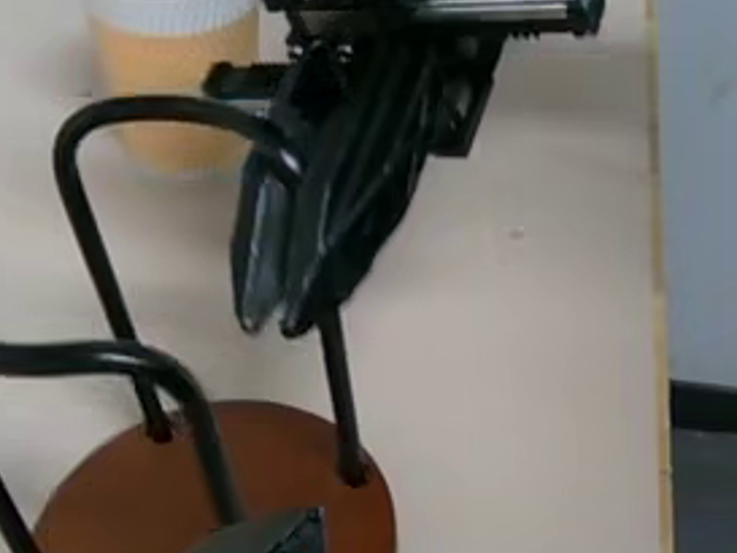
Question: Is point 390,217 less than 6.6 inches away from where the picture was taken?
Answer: No

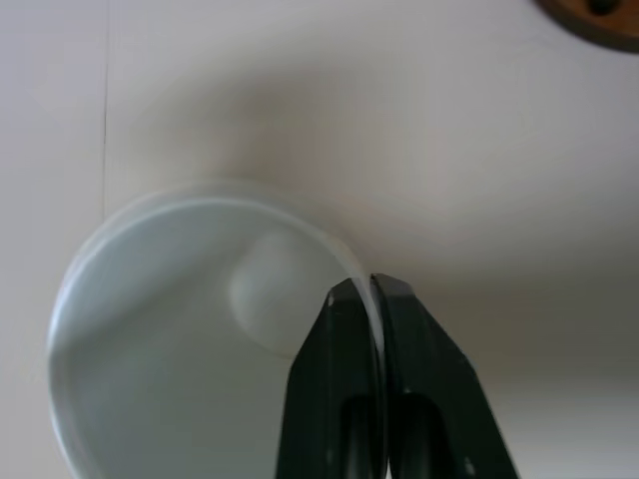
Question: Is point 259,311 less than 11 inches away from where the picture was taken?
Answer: Yes

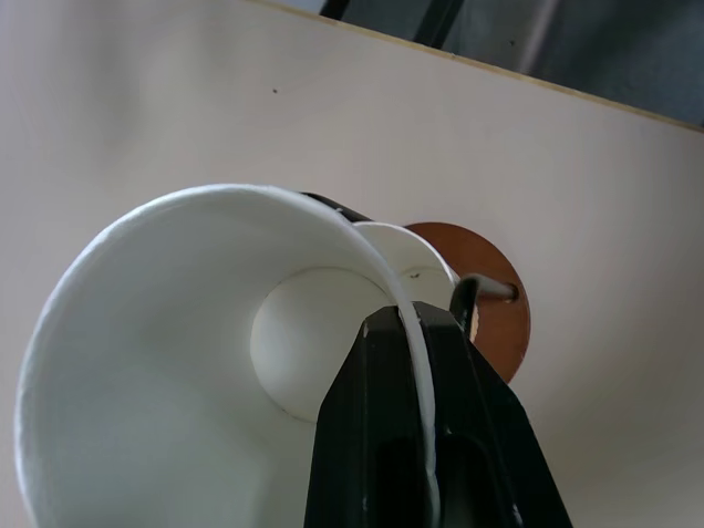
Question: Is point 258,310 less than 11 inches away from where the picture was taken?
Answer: Yes

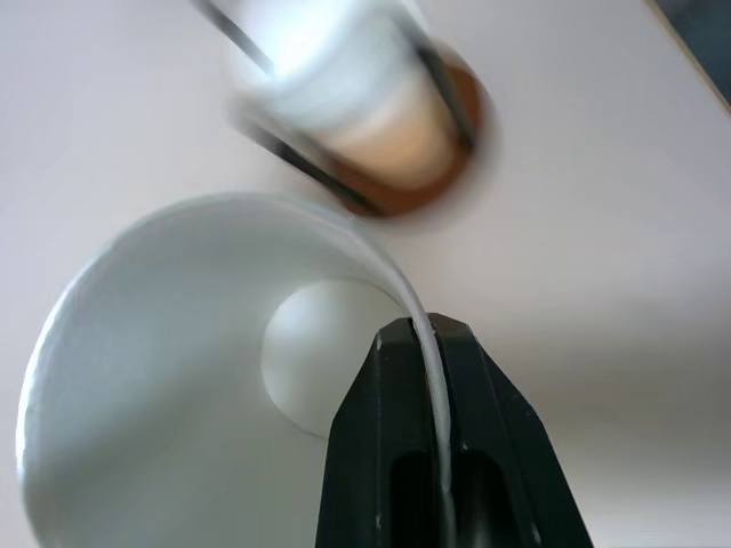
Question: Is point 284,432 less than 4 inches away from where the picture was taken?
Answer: No

